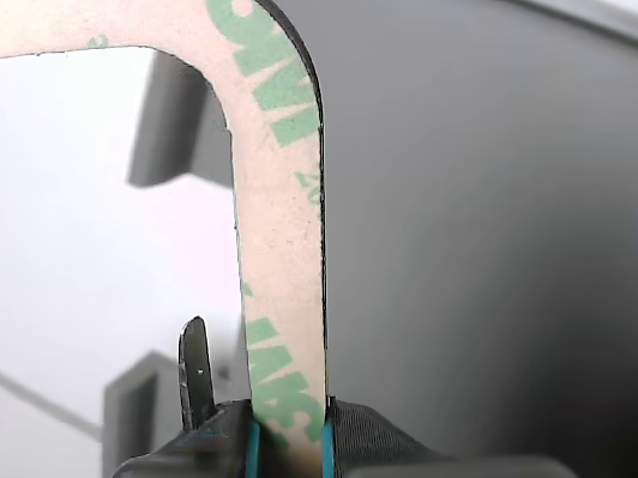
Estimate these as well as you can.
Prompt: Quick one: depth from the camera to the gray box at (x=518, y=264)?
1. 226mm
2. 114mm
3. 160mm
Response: 1

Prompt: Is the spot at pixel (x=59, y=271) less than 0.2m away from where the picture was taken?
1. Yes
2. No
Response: 2

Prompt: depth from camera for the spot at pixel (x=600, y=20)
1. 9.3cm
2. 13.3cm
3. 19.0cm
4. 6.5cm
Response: 3

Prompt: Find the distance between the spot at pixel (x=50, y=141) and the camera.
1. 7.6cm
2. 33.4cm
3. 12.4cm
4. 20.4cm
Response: 2

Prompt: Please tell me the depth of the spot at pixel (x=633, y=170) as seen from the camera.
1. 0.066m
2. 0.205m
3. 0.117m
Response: 2

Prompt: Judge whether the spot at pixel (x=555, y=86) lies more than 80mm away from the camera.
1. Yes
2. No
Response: 1

